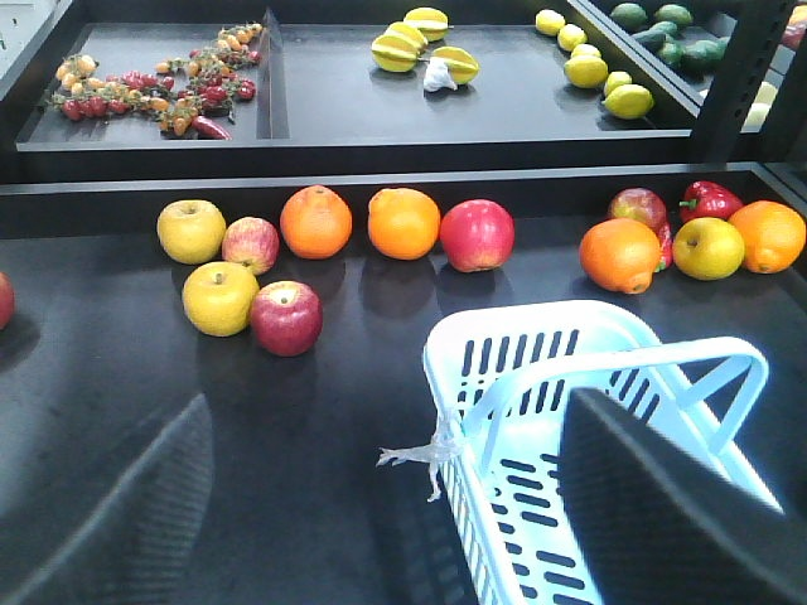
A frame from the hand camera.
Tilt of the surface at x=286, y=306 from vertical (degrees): 79°
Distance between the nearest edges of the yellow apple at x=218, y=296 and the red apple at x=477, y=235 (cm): 23.4 cm
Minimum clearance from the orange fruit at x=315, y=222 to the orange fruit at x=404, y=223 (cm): 2.2 cm
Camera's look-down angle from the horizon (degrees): 43°
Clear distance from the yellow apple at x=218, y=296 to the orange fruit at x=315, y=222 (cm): 9.5 cm
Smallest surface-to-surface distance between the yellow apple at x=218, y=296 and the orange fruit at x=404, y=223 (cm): 16.6 cm
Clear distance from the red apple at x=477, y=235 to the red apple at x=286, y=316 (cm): 19.3 cm
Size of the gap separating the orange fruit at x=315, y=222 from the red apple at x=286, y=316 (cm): 10.9 cm
